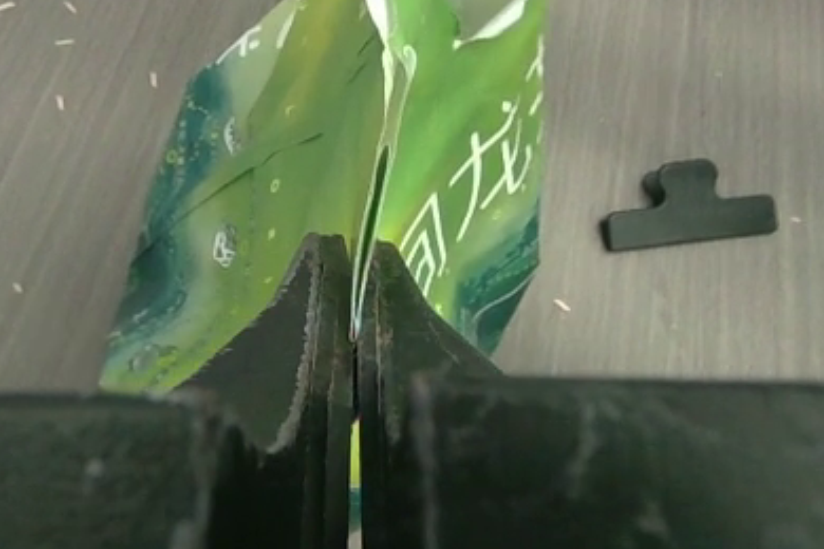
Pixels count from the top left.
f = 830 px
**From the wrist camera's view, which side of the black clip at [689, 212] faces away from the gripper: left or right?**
right

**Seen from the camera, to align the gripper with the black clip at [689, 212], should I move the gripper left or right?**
right

